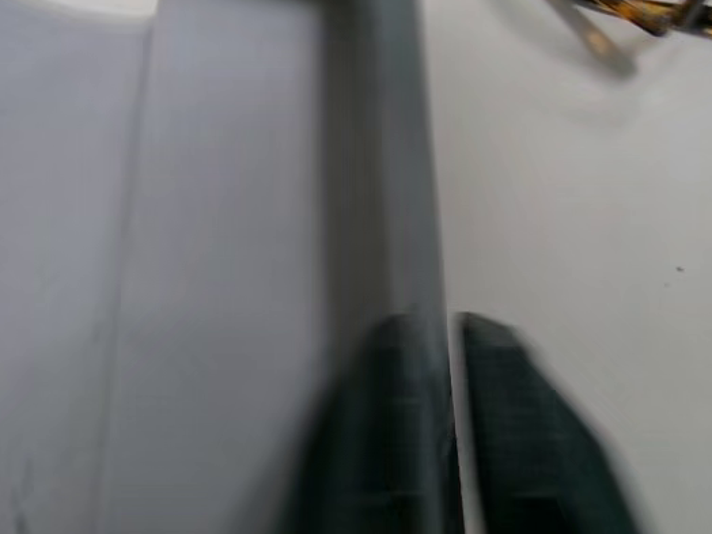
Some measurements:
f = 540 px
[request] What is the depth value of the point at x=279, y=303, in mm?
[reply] I'd say 102 millimetres.
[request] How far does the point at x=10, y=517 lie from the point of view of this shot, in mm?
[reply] Its depth is about 89 millimetres.
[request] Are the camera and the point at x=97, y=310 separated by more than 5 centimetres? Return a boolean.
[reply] true
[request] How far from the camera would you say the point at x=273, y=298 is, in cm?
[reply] It's about 10.3 centimetres away.
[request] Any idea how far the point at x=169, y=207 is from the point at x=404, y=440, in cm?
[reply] Around 7.1 centimetres.
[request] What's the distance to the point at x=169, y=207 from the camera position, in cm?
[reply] About 11.2 centimetres.
